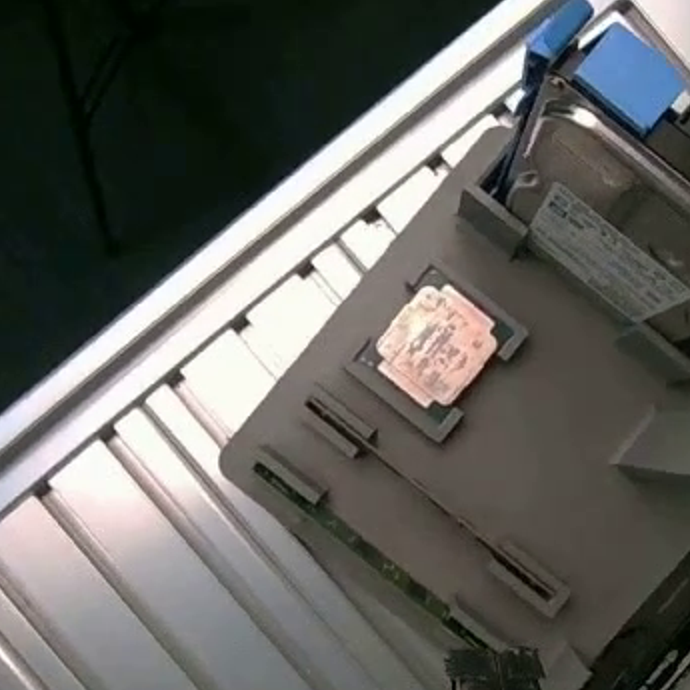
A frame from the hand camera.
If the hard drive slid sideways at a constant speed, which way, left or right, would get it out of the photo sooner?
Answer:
Right.
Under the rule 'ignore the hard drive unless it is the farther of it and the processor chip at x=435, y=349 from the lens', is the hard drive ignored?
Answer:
Yes.
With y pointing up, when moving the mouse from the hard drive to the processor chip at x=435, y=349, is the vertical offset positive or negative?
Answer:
Negative.
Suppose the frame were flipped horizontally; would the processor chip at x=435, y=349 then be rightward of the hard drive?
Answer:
Yes.
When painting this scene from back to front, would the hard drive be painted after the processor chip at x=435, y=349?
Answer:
Yes.
